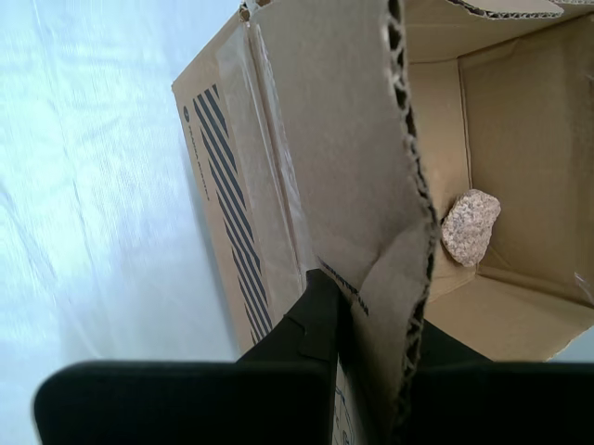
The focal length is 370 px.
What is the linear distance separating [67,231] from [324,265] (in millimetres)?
215

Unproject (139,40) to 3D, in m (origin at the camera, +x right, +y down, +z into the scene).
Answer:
(-0.124, -0.141, 0.273)

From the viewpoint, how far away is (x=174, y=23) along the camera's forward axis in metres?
0.29

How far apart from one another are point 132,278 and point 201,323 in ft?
0.20

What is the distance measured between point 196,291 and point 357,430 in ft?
0.70

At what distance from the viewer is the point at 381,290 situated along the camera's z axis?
0.07 meters

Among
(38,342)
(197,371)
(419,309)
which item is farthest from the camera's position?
(38,342)

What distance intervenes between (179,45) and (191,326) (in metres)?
0.22

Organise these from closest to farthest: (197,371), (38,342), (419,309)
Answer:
1. (197,371)
2. (419,309)
3. (38,342)

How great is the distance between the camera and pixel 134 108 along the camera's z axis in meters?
0.27

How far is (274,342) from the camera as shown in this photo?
6.3 cm

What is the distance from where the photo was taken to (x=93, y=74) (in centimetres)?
25.7

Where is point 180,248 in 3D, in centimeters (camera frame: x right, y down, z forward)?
(-9.3, 1.7, 27.4)

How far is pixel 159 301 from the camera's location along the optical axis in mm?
264

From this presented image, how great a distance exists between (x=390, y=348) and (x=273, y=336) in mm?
21

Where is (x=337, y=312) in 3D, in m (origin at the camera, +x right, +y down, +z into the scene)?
(0.007, 0.018, 0.076)

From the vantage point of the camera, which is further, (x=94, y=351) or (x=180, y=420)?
(x=94, y=351)

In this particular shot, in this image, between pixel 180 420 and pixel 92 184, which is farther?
pixel 92 184

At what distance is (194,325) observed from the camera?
0.895 feet

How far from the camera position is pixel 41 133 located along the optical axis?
240mm

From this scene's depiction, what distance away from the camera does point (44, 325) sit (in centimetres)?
23.1

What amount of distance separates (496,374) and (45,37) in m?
0.32
